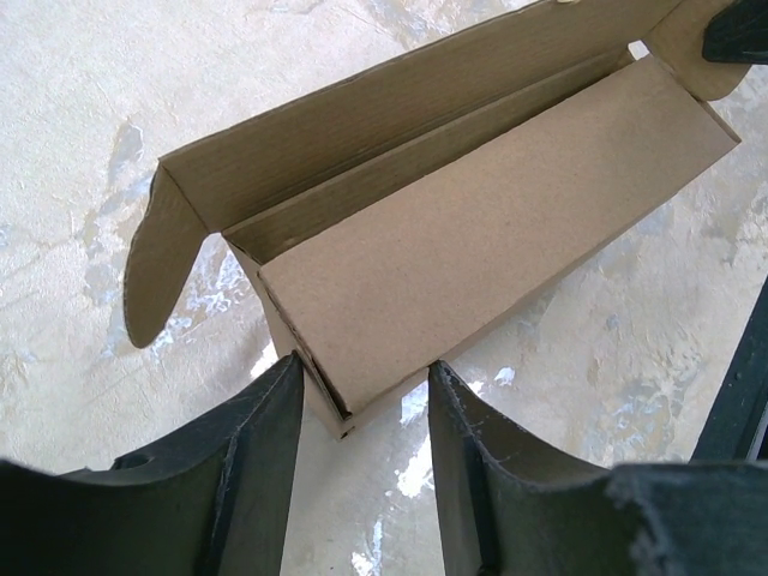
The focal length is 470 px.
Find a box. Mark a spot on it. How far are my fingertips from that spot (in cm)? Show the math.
Where the fingertips would meet: at (365, 369), depth ≈ 14.8 cm
Box: at (396, 209), depth ≈ 14.2 cm
Ahead = object depth − fingertip depth = 14.2 − 14.8 = -0.6 cm
Right of the fingertips ≈ 1.0 cm
Down from the fingertips ≈ -4.9 cm
Total distance = √(ahead² + right² + down²) = √((-0.6)² + 1.0² + (-4.9)²) = 5.0 cm
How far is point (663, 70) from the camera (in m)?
0.176
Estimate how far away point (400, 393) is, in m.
0.142
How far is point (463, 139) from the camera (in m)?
0.159
